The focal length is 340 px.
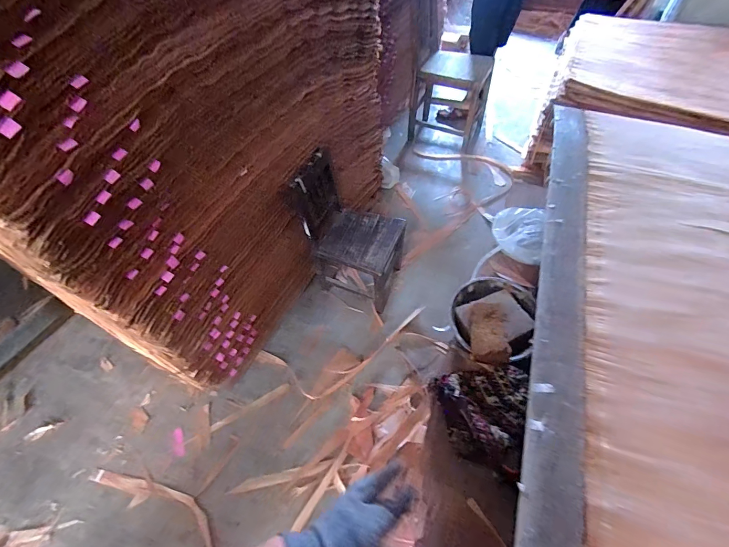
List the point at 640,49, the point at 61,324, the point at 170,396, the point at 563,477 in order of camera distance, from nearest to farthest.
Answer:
the point at 563,477
the point at 170,396
the point at 61,324
the point at 640,49

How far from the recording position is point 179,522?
1.13 metres

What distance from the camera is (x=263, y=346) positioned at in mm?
1446

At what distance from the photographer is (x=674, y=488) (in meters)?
0.46

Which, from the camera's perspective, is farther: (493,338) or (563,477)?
(493,338)

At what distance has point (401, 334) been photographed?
4.896ft

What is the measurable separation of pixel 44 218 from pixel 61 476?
3.722 ft

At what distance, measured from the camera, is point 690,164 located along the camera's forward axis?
2.756 ft

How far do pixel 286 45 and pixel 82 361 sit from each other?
1.55 meters

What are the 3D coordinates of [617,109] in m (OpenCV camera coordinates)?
(1.207, -0.780, 1.637)

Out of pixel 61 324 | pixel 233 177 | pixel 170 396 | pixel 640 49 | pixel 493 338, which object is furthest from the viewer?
pixel 640 49

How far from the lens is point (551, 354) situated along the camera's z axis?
0.58 metres

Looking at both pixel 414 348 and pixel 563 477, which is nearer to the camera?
pixel 563 477

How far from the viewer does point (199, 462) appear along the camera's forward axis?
1216 mm

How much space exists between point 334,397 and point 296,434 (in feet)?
0.62

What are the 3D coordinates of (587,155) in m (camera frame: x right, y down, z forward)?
(0.564, -0.300, 0.869)

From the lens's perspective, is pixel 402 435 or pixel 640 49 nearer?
pixel 402 435

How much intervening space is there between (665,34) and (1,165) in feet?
9.39

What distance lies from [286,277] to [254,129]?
62.4 centimetres

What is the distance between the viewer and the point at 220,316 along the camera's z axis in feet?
3.77

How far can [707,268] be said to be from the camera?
0.65m

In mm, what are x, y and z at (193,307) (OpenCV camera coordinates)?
(-517, 104, 1035)

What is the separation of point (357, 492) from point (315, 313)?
44.95 inches
